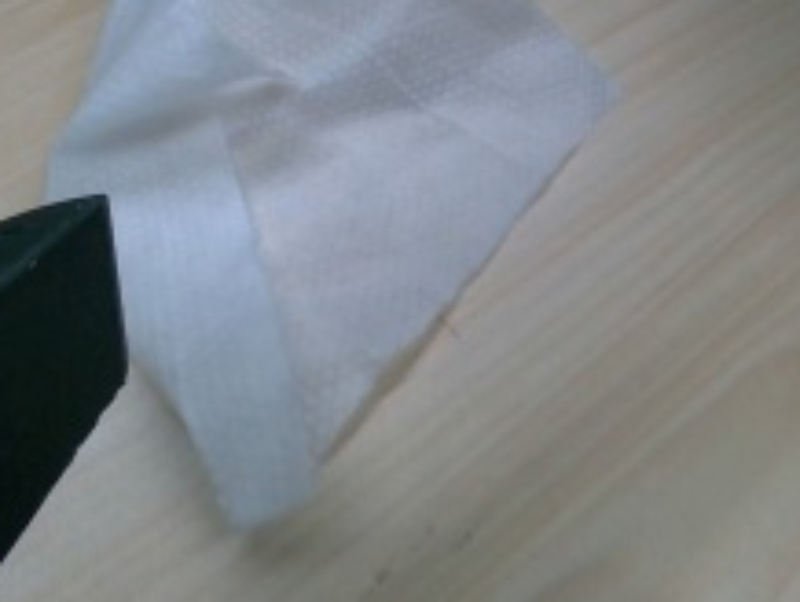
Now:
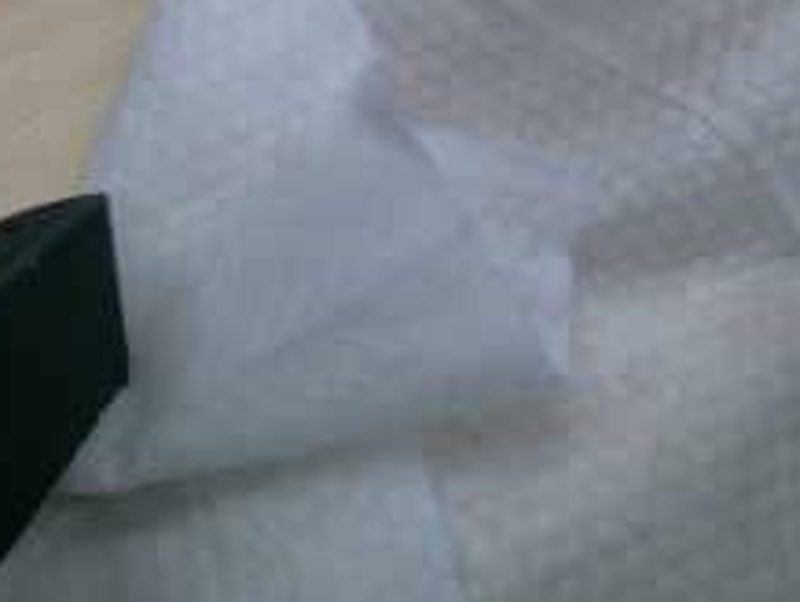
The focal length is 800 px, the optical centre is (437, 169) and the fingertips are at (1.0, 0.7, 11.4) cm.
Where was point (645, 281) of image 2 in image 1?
[336, 118]
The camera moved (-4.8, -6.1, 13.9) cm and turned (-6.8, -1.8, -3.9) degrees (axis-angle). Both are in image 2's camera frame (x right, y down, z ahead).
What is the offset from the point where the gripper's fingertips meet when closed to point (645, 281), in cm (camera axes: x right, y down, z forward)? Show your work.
Match in image 1: (336, 118)
Lens distortion: small
Without the rotation = (336, 118) rotated by (6.8, 1.8, 3.9) degrees = (367, 16)
Disparity in x = 367 − 645 = -278 px
Pixels from centre = 367 − 437 = -70 px
Depth = (focal length × move right − pixels from centre × move ahead) / disparity = (800 × (-4.8) − (-70) × 13.9) / (-278) = (-3840 − (-973)) / (-278) = -2867 / (-278) = 10.3 cm
Right of the camera = (x − centre x) × depth / focal length = (645 − 437) × 10.3 / 800 = 2.7 cm
Down from the camera = (y − centre y) × depth / focal length = (281 − 169) × 10.3 / 800 = 1.4 cm
Offset = (right, down, depth) − fingertips = (2.7, 1.4, 10.3) − (1.0, 0.7, 11.4) = (1.7, 0.7, -1.1) cm
Between the fingers? yes
